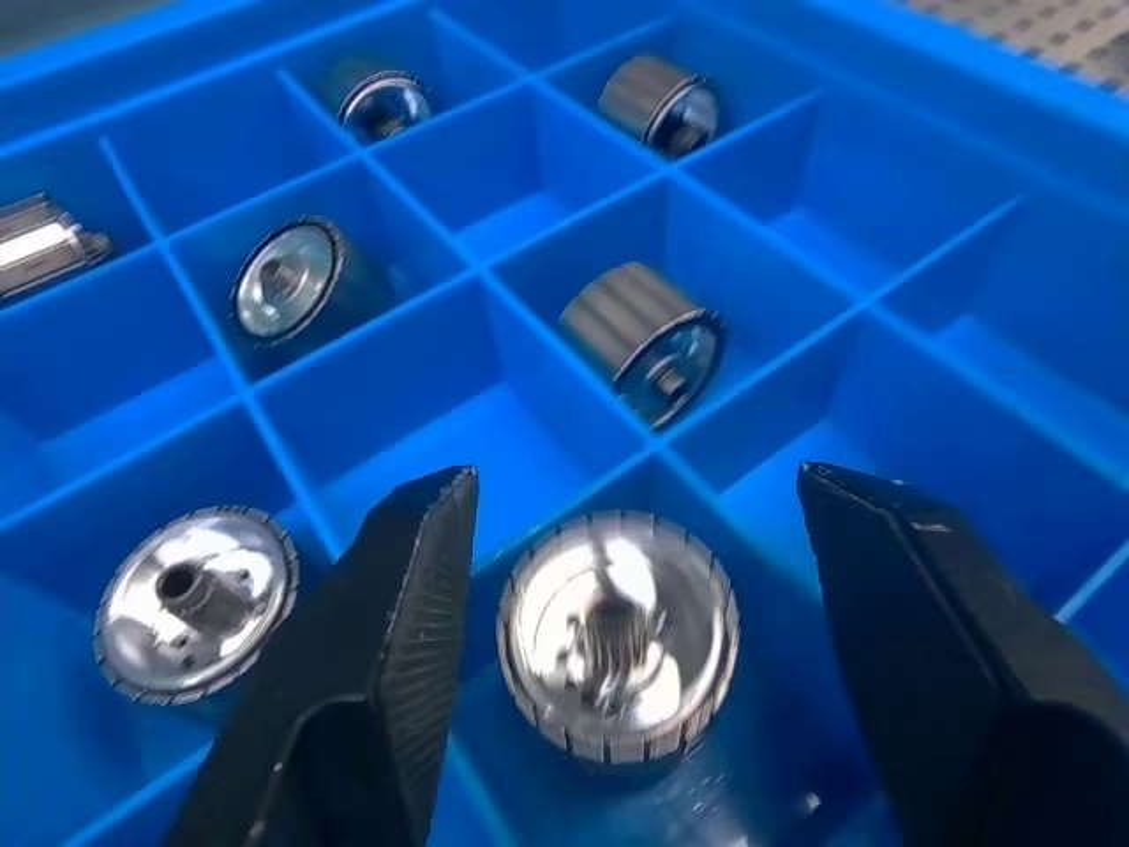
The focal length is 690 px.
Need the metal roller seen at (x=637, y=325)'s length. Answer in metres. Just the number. 0.032
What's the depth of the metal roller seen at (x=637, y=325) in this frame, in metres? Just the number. 0.135
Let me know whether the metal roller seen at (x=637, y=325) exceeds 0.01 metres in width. Yes
